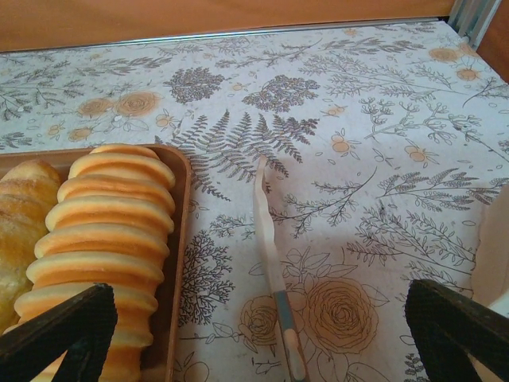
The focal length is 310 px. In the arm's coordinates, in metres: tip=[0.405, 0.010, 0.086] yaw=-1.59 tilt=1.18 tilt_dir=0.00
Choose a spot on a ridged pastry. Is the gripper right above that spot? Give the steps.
Ridged pastry: pixel (128, 166)
Spot straight below the gripper: (268, 357)
Offset right in the image ≈ -0.080 m
Offset up in the image ≈ 0.095 m
Image right, in the arm's axes = (cos(yaw), sin(yaw)) = (cos(-1.59), sin(-1.59)) = (-0.019, -1.000)
Image up, in the arm's axes = (-sin(yaw), cos(yaw)) = (1.000, -0.019)
Move = offset right · image right + offset up · image up = -0.080 · (-0.019, -1.000) + 0.095 · (1.000, -0.019) = (0.097, 0.078) m
New position = tip + move = (0.405, 0.010) + (0.097, 0.078) = (0.502, 0.088) m
Length of the move = √(0.097² + 0.078²) = 0.124 m
Lined up (within 0.02 m)? 0.124 ≥ 0.02, so no
